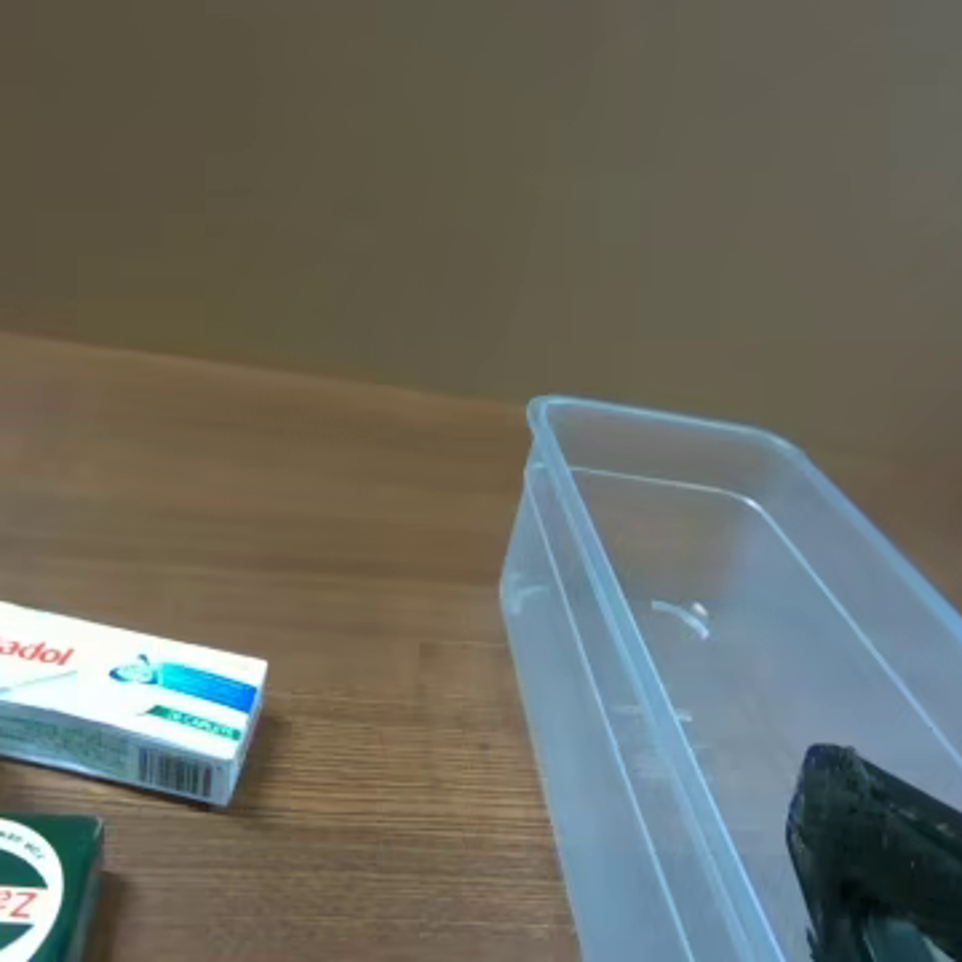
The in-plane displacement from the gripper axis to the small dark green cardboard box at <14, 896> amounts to 0.095 m left and 0.125 m down.
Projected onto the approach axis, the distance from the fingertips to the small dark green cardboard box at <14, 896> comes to 0.084 m.
